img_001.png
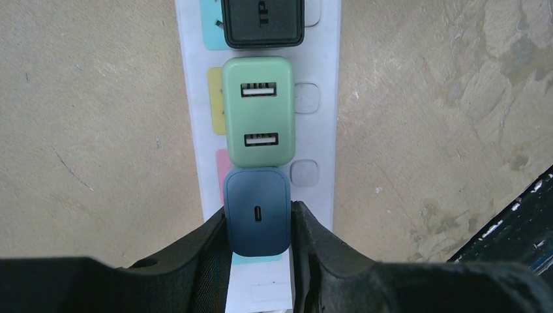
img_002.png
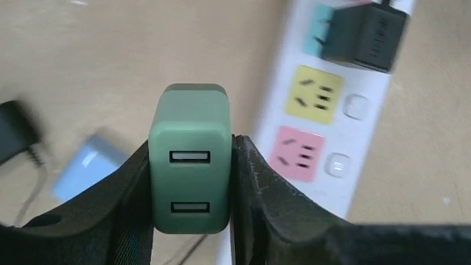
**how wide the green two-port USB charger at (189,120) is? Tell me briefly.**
About 2.5 cm, judging by the image.

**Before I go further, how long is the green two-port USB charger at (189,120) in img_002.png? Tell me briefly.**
around 5.1 cm

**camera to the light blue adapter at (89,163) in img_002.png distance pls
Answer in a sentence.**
I'd estimate 24.8 cm.

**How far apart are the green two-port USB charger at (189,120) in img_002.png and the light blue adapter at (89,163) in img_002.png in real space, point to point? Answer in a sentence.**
I get 16.0 cm.

